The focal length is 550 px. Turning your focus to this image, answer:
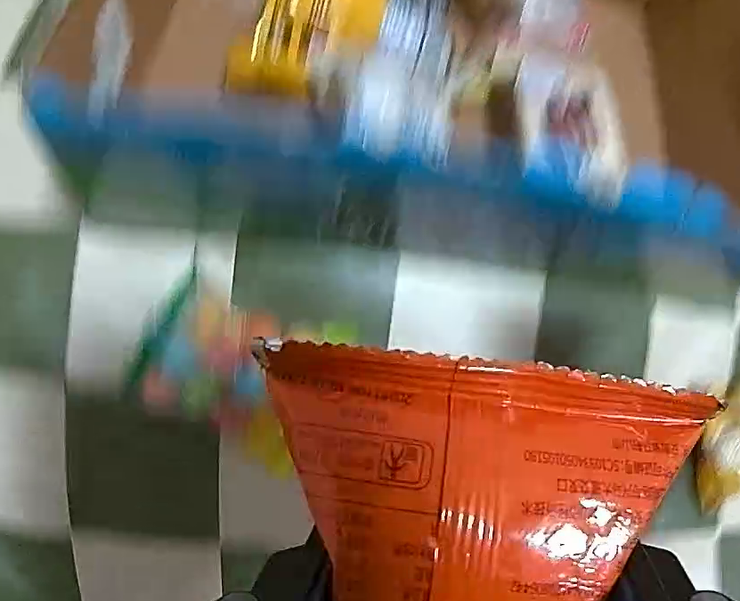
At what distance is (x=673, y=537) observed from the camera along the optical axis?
0.25m

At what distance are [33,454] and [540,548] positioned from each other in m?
0.22

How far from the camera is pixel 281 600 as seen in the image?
82 mm

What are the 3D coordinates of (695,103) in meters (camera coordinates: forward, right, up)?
(0.273, 0.189, 0.128)

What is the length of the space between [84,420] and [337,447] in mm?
177

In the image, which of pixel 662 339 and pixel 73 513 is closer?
pixel 73 513

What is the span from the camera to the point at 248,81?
0.23 metres

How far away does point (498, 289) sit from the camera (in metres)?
0.26

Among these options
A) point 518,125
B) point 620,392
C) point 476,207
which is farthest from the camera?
point 518,125

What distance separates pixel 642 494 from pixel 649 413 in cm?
1.5

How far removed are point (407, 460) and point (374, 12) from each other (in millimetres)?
222

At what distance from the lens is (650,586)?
7.4 centimetres

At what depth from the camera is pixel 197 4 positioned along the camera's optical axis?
0.25 metres

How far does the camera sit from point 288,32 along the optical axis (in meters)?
0.22

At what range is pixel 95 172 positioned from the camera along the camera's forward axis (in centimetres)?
16.3

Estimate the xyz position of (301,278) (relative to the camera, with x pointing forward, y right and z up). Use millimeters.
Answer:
(236, -30, 10)

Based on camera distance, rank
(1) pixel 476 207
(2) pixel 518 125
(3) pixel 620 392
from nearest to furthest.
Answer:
(3) pixel 620 392 → (1) pixel 476 207 → (2) pixel 518 125

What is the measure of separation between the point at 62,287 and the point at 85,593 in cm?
13.5

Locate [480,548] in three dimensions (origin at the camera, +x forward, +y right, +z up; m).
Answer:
(0.078, 0.017, -0.039)

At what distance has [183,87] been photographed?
0.782 feet

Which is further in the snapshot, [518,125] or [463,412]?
[518,125]

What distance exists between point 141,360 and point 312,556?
15.2cm

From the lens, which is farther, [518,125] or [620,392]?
[518,125]
